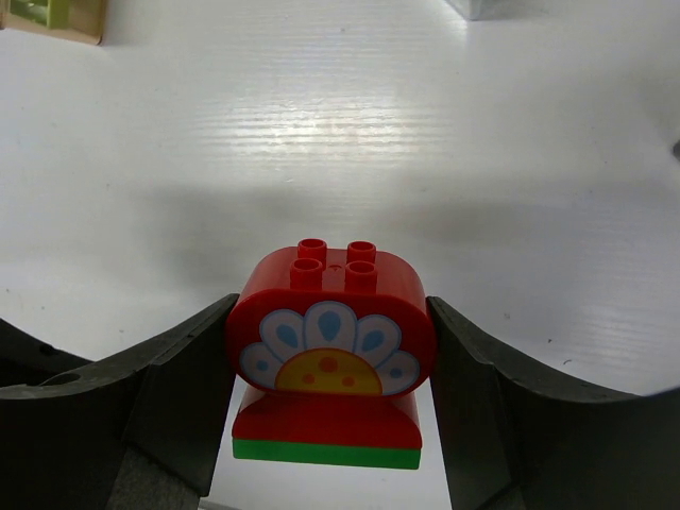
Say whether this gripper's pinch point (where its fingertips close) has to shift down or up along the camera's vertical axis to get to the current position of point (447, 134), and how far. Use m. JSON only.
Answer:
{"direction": "up", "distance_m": 0.082}

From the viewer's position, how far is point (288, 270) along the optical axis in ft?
0.421

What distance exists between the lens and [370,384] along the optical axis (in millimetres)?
125

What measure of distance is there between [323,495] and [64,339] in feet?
0.797

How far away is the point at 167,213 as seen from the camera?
27.9cm

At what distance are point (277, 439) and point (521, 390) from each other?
0.089 metres

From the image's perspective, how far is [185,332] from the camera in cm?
10.5

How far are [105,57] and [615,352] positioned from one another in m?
0.352

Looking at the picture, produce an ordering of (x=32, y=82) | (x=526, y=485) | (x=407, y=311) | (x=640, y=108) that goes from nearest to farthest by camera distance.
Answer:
(x=526, y=485) < (x=407, y=311) < (x=640, y=108) < (x=32, y=82)

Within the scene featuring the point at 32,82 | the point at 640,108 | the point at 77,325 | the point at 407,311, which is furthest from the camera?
the point at 77,325

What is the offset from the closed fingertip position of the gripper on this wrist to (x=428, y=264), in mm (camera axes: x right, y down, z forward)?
(52, -12, 94)

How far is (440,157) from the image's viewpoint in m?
0.226

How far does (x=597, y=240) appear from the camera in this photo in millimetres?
217

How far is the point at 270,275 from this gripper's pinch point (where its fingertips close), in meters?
0.032

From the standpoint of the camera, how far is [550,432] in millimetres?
54

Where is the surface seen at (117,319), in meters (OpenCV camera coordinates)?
(-0.177, 0.051, 0.317)

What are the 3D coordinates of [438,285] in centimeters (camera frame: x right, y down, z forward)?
(5.2, 2.0, 24.5)

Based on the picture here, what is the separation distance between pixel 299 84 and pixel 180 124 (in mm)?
83

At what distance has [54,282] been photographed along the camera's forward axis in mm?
323

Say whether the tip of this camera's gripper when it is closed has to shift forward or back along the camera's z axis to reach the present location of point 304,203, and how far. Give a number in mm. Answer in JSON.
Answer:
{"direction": "forward", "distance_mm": 103}

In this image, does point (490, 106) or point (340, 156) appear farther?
point (340, 156)

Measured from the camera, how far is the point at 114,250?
0.982 feet

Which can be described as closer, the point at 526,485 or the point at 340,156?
the point at 526,485

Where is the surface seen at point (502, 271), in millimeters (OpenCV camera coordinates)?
(86, 11, 234)

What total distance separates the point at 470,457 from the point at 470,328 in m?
0.031

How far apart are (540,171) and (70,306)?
34.8 cm
